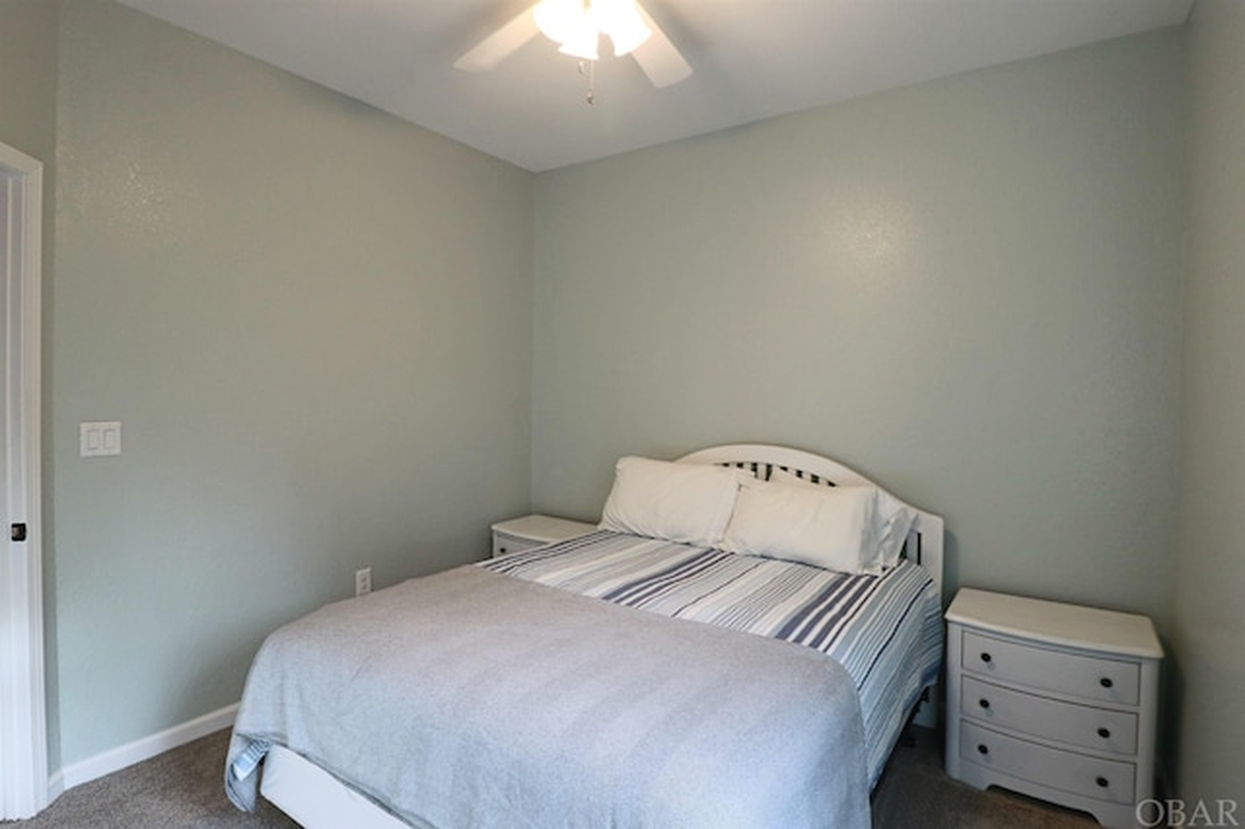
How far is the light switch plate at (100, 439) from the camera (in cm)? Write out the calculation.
Opposite edges: (79, 439), (121, 439)
Physical span ≈ 14.3 cm
Apparent span = 121 - 79 = 42 px
Focal length ≈ 620 px
Depth = focal length * physical span / apparent span = 620 * 14.3 / 42 = 211.1 cm
